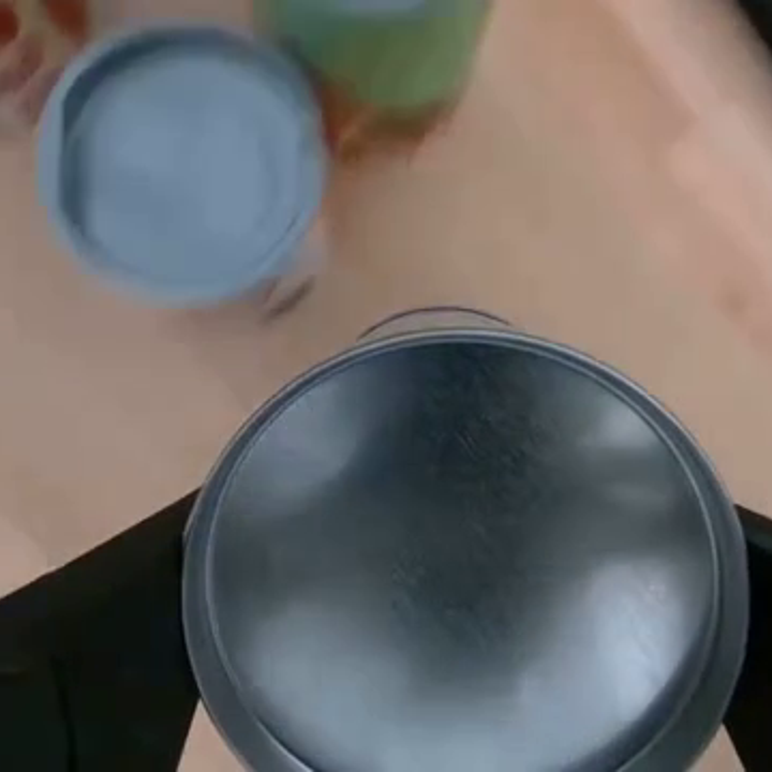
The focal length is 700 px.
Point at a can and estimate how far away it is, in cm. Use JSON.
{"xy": [183, 159], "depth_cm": 16.0}
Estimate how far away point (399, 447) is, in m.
0.085
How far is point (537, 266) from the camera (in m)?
0.259
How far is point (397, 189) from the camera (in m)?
0.260
